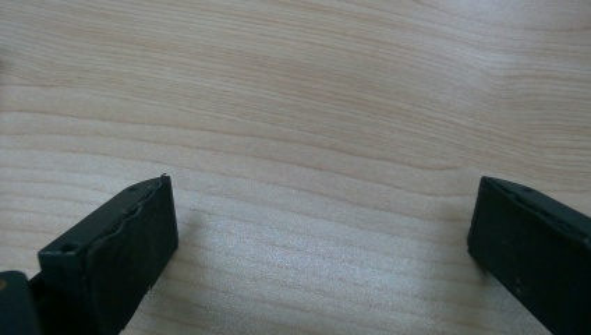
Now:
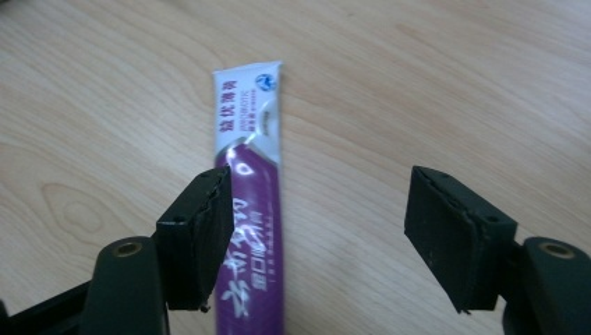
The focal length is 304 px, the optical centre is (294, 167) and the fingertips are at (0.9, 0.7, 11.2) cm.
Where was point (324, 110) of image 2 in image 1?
[65, 91]
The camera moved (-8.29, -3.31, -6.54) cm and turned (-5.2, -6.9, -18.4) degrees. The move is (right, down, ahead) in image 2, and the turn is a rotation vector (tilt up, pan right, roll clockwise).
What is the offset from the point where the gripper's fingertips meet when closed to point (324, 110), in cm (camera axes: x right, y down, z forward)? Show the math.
Match in image 1: (65, 91)
Lens distortion: small
Without the rotation = (65, 91) rotated by (5.2, 6.9, 18.4) degrees = (148, 7)
Parallax in x = 148 - 324 = -176 px
Pixels from centre = 148 - 294 = -146 px
Depth = (focal length × move right - pixels from centre × move ahead) / parallax = (304 × (-8.29) - (-146) × (-6.54)) / (-176) = (-2520.16 - 954.84) / (-176) = -3475 / (-176) = 19.7 cm
Right of the camera = (x - centre x) × depth / focal length = (324 - 294) × 19.7 / 304 = 1.9 cm
Down from the camera = (y - centre y) × depth / focal length = (110 - 167) × 19.7 / 304 = -3.7 cm
Offset = (right, down, depth) - fingertips = (1.9, -3.7, 19.7) - (0.9, 0.7, 11.2) = (1.0, -4.4, 8.5) cm
Would the fingertips close on that exact spot? no
